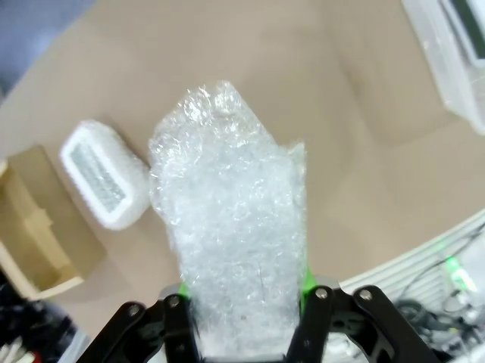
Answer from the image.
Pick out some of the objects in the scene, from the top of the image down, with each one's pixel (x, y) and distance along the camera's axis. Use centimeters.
- black cable: [474, 235]; 52.1 cm
- brown cardboard box: [48, 249]; 47.8 cm

